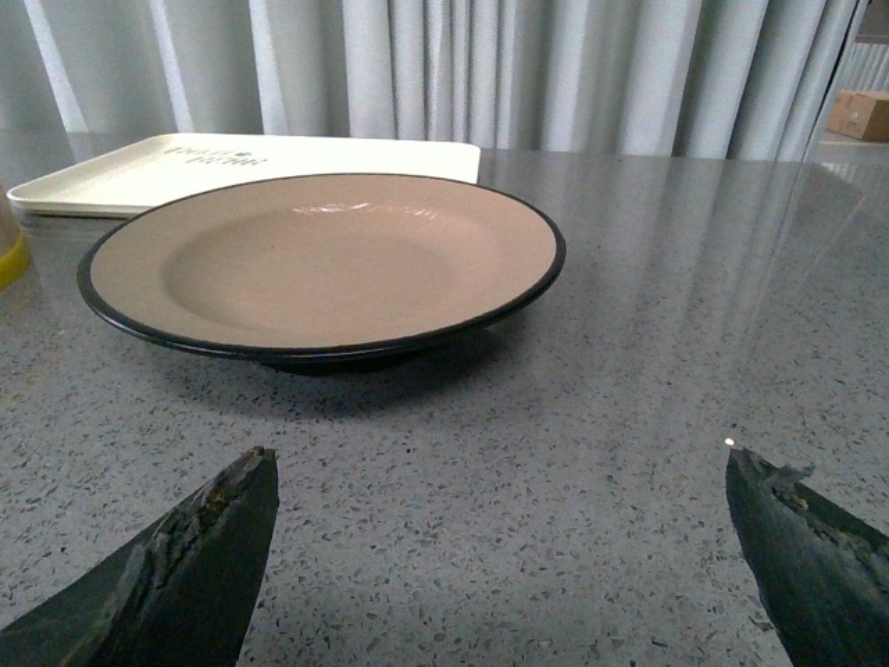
depth from camera for the plate seen at (343, 267)
Round it.
Answer:
31 cm
What lateral correction lines the TCP up with the plate seen at (343, 267)? Round it.
Answer:
6 cm to the left
